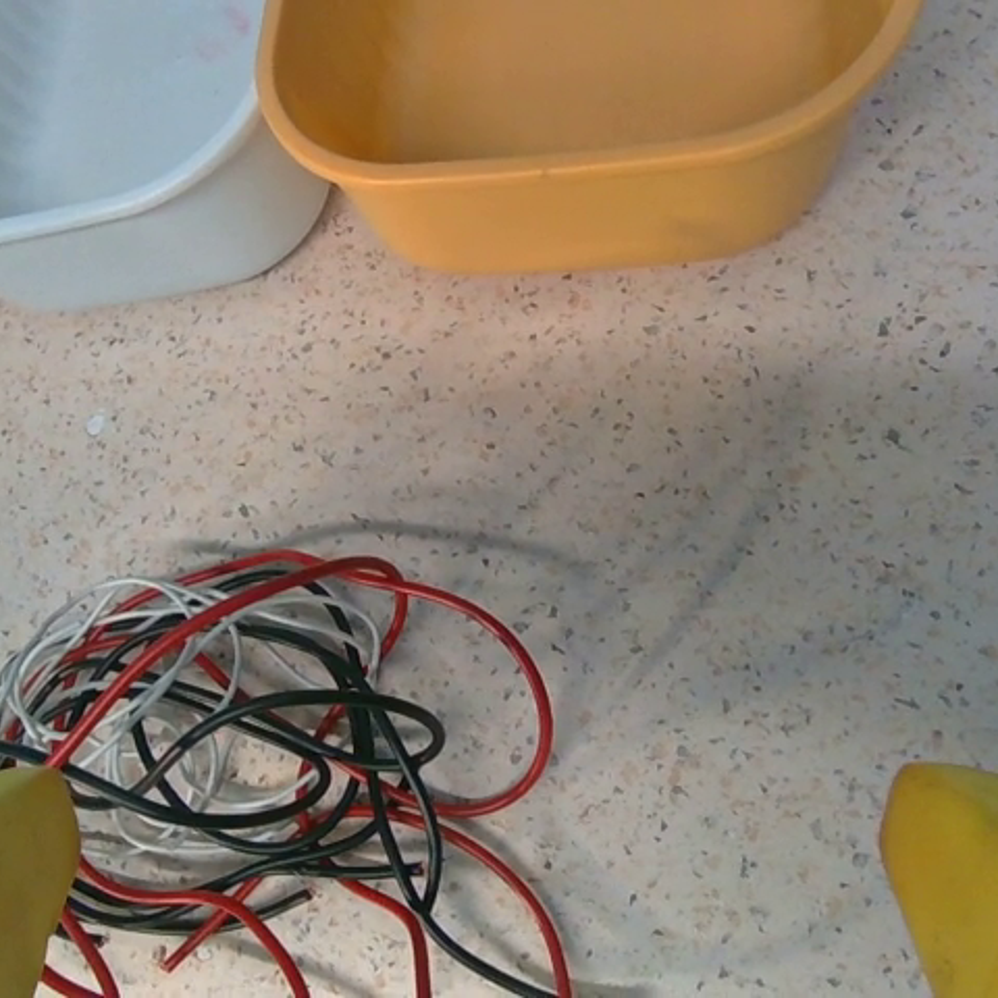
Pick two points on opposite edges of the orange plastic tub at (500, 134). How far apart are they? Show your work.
True size ≈ 13.9 cm
Edge pixels: (277, 136), (845, 136)
Size in the image = 845 − 277 = 568 px
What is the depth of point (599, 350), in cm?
24.2
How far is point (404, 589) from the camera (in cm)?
21.0
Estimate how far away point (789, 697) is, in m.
0.201
